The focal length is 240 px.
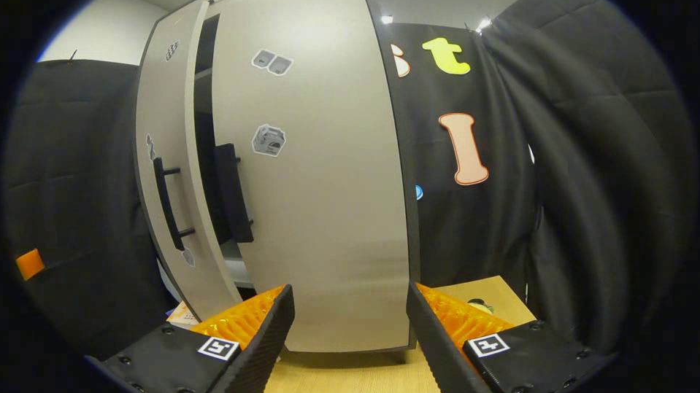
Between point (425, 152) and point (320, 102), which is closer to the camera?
point (320, 102)

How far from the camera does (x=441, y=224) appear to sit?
0.812 meters

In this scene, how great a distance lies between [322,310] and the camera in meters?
0.333

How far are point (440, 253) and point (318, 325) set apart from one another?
62.8cm

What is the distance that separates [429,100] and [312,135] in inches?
28.67

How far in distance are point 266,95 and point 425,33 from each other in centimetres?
108.7

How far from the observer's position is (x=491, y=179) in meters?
0.805

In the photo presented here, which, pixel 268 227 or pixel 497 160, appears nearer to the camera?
pixel 268 227

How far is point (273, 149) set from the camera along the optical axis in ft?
0.880

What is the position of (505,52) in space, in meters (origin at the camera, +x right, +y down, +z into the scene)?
(0.721, -0.742, 0.687)

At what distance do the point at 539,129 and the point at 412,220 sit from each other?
80.7cm

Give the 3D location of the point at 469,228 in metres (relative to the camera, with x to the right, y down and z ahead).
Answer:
(0.467, 0.145, 0.816)

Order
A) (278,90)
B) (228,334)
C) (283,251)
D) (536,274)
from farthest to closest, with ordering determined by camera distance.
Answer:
1. (536,274)
2. (283,251)
3. (278,90)
4. (228,334)

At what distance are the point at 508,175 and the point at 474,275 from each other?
493mm

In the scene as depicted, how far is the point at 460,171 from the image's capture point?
797mm

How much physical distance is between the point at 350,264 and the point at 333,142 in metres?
0.189

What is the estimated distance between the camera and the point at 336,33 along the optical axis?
0.244 metres

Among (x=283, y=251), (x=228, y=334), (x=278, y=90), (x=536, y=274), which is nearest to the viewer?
(x=228, y=334)

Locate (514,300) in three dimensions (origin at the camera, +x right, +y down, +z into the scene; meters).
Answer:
(0.558, 0.405, 0.568)

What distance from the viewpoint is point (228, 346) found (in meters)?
0.063

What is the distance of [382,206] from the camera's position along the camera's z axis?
303 mm

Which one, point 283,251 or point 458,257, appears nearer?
point 283,251

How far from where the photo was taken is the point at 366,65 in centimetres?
26.1
